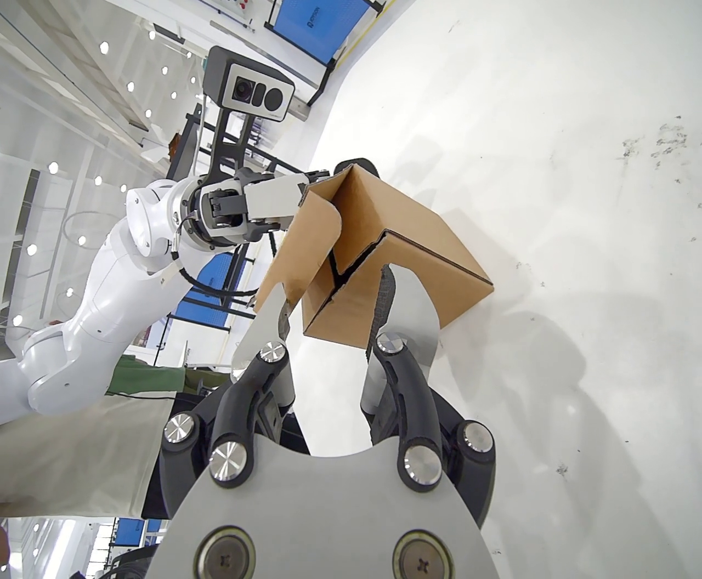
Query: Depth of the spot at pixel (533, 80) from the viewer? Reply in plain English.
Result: The spot at pixel (533, 80) appears at a camera distance of 15.5cm.
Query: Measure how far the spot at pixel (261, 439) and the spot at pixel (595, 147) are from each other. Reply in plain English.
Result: A string stretched from the spot at pixel (261, 439) to the spot at pixel (595, 147) would measure 18.7cm.
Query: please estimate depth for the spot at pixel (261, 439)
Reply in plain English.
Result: The range from the camera to the spot at pixel (261, 439) is 6.5cm.
